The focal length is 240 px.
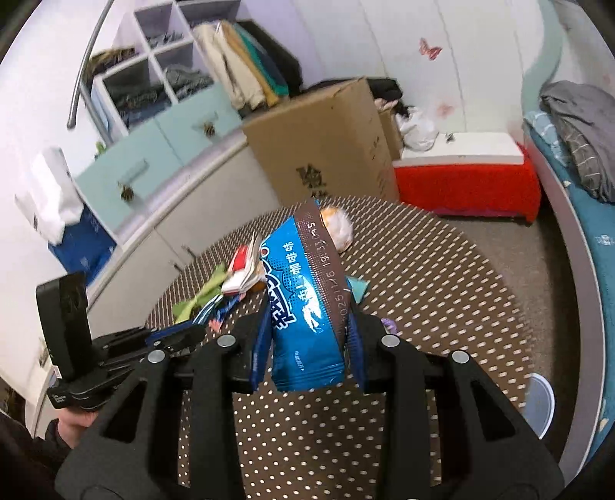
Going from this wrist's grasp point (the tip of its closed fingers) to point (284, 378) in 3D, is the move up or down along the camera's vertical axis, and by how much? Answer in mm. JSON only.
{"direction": "down", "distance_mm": 28}

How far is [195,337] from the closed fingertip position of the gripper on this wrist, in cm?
12.7

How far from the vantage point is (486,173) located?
82.7 centimetres

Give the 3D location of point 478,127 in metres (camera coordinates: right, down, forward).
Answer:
(0.945, -0.612, 0.963)

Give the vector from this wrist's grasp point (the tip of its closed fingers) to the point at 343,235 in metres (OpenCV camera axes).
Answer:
(0.041, -0.039, 0.166)

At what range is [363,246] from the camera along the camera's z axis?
11.79 inches

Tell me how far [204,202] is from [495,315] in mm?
853

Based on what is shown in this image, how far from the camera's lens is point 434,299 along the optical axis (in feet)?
0.67

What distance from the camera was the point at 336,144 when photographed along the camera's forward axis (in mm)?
736

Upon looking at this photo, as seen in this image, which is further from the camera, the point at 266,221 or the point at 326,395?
the point at 266,221

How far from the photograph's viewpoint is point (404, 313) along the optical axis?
207 mm

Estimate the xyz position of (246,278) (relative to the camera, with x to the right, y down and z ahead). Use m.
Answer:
(-0.079, 0.052, 0.290)

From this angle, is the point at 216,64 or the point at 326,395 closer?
the point at 326,395

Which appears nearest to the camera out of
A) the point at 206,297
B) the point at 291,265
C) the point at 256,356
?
the point at 256,356

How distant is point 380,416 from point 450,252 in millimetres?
184

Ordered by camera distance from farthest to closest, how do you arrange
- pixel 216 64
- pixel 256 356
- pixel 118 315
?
1. pixel 216 64
2. pixel 118 315
3. pixel 256 356

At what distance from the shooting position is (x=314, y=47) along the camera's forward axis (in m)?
1.03

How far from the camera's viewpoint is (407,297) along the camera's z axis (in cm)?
22.0

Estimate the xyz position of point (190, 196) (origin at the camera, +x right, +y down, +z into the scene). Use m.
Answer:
(-0.409, -0.141, 0.739)

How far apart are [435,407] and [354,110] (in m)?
0.79

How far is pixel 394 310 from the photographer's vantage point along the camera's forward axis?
8.44 inches

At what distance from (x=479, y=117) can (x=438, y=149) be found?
0.37 metres

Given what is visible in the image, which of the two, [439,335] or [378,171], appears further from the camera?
[378,171]

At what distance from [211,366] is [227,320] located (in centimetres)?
25.0

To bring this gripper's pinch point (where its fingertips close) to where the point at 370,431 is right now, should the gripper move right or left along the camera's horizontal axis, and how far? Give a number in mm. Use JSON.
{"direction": "right", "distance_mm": 47}

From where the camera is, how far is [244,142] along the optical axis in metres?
0.91

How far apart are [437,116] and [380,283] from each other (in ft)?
4.14
